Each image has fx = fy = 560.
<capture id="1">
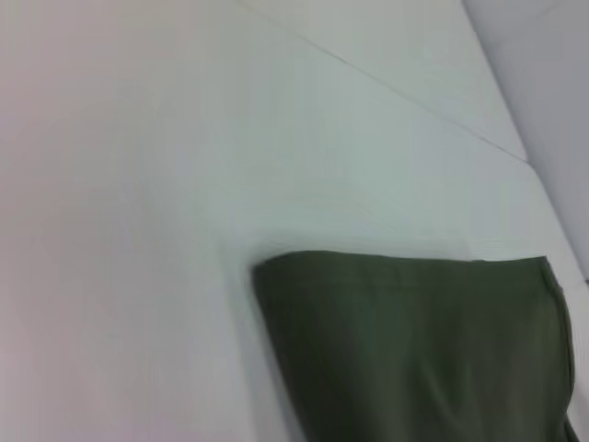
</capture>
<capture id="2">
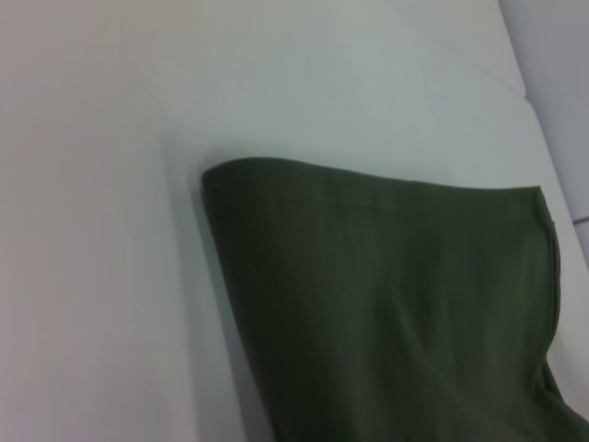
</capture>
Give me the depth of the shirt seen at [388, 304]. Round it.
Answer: 30 cm from the camera.
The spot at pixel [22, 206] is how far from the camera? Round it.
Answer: I'd estimate 17 cm.
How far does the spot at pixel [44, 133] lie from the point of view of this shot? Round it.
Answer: Maybe 19 cm.
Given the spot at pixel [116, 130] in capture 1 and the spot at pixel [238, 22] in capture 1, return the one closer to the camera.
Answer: The closer one is the spot at pixel [116, 130] in capture 1.
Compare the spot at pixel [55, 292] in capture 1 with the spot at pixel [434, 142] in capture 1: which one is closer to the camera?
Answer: That's the spot at pixel [55, 292] in capture 1.
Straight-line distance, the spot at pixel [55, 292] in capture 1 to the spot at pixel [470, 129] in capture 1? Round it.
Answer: About 58 cm.
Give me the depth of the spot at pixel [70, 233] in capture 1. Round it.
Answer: It's roughly 21 cm from the lens.
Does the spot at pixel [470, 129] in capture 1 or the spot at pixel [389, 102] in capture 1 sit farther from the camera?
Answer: I think the spot at pixel [470, 129] in capture 1.
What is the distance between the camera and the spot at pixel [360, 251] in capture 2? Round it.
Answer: It's 30 cm away.
